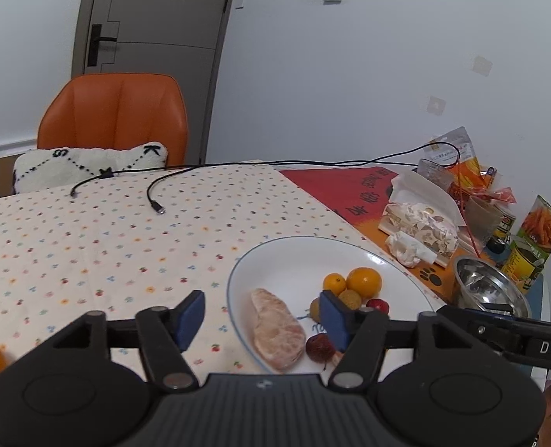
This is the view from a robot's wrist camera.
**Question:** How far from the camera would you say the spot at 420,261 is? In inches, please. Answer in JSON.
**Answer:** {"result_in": 16.4}

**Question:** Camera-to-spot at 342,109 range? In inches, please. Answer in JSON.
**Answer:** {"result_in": 38.9}

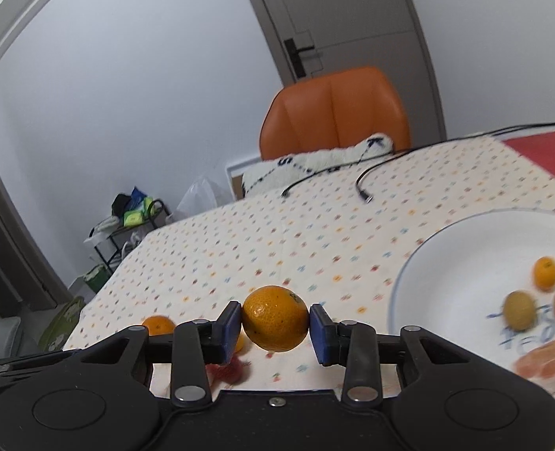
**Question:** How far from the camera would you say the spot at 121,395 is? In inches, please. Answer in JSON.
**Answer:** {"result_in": 1.9}

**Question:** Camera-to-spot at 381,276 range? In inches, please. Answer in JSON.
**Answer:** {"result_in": 9.8}

